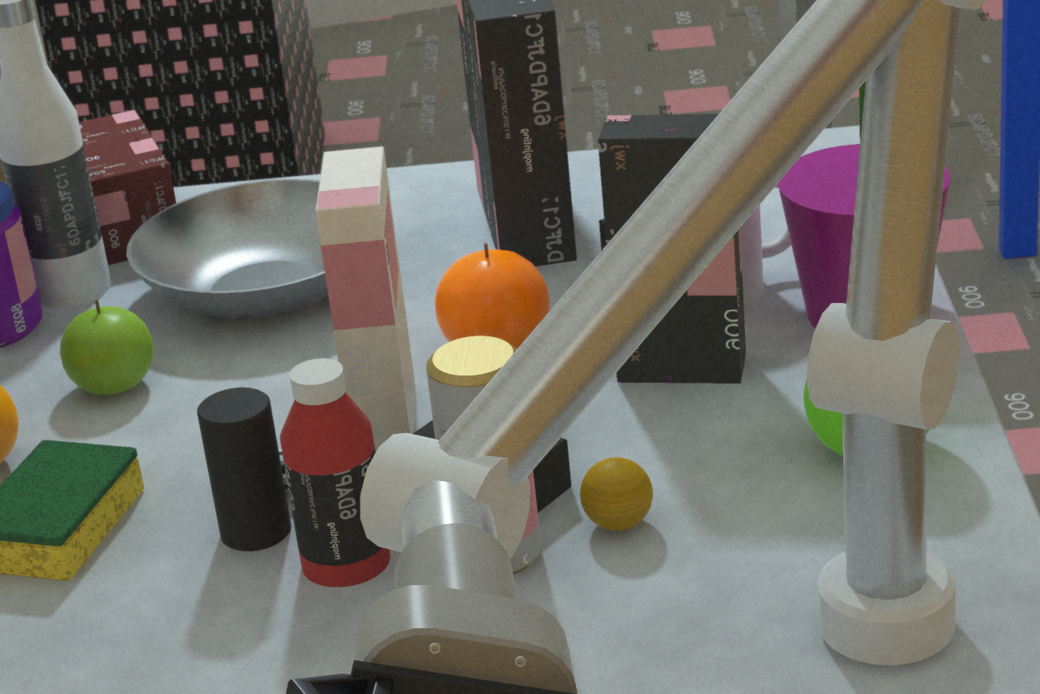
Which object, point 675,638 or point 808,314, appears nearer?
point 675,638

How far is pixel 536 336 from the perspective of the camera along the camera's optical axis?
3.289 ft

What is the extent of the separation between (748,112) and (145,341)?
1.927ft

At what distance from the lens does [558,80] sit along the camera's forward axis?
1.519m

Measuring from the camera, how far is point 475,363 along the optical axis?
1.186 meters

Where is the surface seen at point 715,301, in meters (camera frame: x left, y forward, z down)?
(-0.125, 1.380, -0.029)

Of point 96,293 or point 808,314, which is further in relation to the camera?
point 96,293

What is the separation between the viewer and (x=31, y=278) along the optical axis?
1553 mm

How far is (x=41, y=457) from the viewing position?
52.94 inches

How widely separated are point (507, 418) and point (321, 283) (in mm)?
541

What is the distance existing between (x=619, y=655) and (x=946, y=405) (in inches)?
8.86

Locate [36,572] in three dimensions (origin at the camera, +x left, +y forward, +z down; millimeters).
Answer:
(286, 1277, 133)

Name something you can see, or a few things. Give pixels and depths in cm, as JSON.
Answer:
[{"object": "sponge", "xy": [63, 505], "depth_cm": 129.1}]

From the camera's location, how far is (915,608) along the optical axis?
1.118 m

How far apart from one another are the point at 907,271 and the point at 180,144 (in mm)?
2785

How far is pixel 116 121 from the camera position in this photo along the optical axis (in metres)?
1.722

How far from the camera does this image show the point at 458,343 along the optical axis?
3.963 ft

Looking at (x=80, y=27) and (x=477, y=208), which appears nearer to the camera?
(x=477, y=208)
